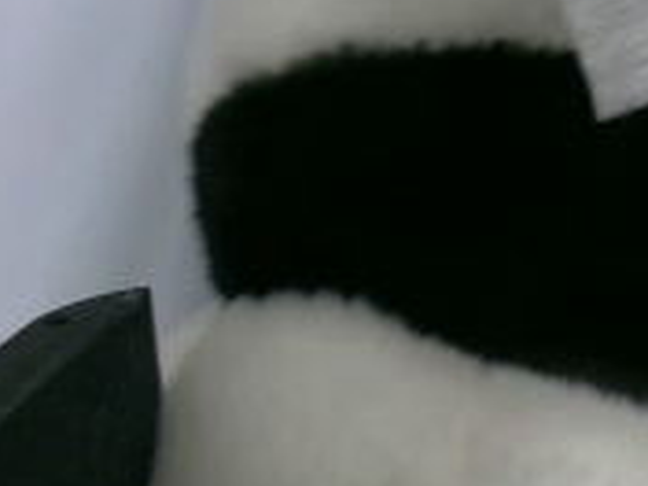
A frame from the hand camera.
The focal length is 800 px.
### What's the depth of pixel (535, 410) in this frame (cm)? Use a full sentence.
Pixel (535, 410) sits 8.6 cm from the camera.

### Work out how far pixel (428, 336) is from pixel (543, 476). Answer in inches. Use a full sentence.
Going straight from pixel (428, 336) to pixel (543, 476) covers 0.8 in.

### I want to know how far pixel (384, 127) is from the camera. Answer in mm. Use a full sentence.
Pixel (384, 127) lies at roughly 104 mm from the camera.

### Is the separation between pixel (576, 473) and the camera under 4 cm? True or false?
False

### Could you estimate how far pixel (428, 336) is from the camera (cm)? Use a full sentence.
Pixel (428, 336) lies at roughly 9.5 cm from the camera.

